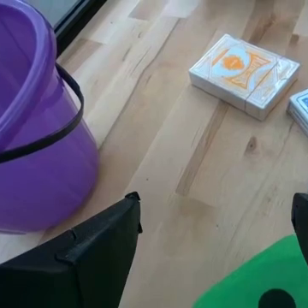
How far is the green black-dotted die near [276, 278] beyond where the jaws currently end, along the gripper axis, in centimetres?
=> Around 0.7 cm to go.
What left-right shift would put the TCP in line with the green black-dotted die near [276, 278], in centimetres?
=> About 2.9 cm to the right.
